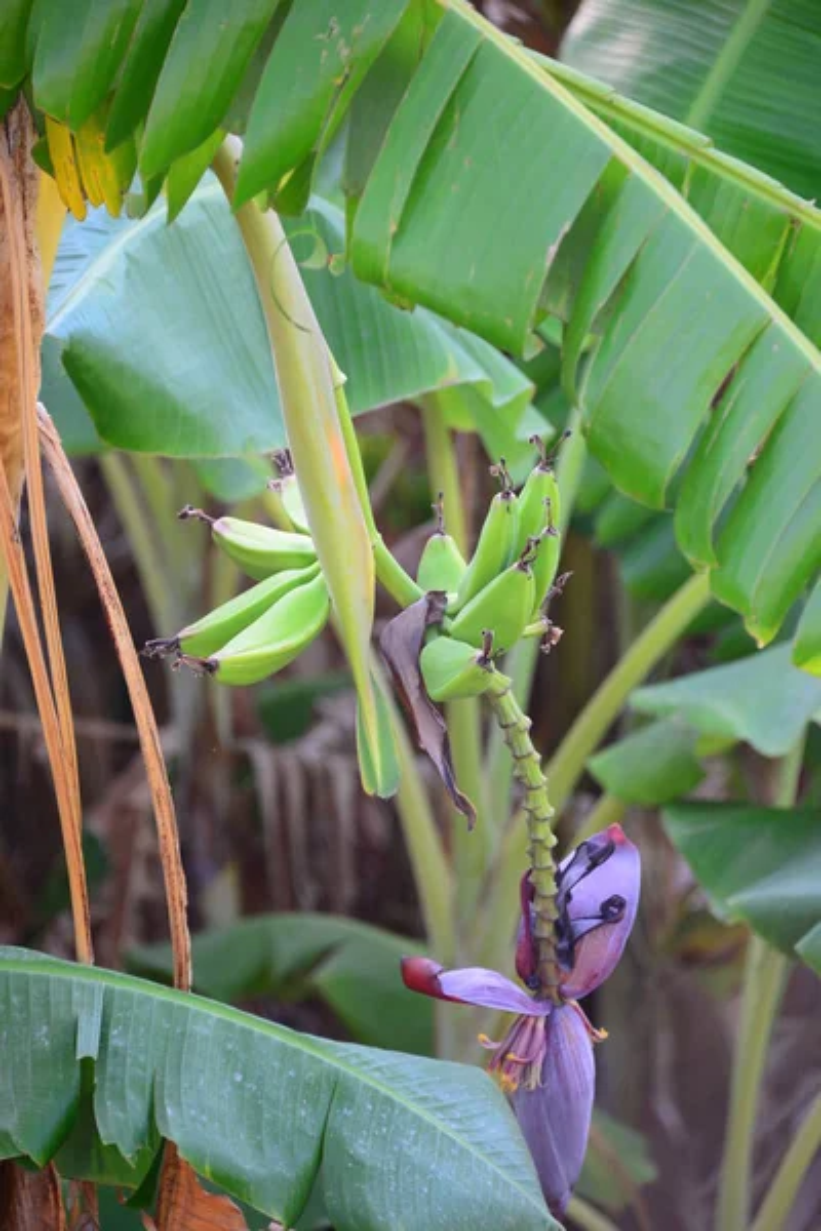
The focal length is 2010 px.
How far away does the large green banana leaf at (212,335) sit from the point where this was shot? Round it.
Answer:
205 centimeters
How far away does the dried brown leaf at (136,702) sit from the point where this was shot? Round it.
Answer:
153 centimeters
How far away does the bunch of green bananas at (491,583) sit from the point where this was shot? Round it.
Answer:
136 centimeters
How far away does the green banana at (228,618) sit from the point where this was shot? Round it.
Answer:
144 centimeters
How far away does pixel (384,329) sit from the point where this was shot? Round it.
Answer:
221 centimeters
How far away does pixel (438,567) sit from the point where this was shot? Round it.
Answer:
146 centimeters
